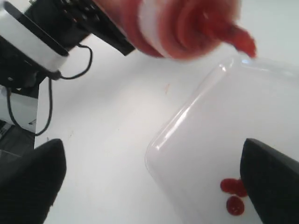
fingertip approach distance the tray at column 205, row 121: 6.5 inches
the tray at column 205, row 121 lateral offset from the fingertips: right by 2.9 inches
